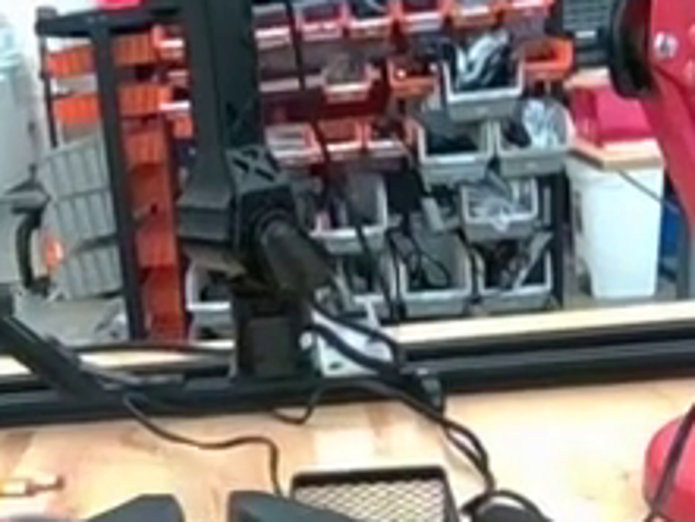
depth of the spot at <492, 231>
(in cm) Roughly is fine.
230cm.
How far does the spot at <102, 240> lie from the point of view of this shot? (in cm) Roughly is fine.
272cm.
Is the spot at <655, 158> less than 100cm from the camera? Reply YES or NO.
NO.
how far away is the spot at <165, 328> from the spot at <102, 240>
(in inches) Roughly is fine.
12in.
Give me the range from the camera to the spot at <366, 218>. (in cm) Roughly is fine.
231cm.
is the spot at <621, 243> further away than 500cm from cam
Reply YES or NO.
NO.
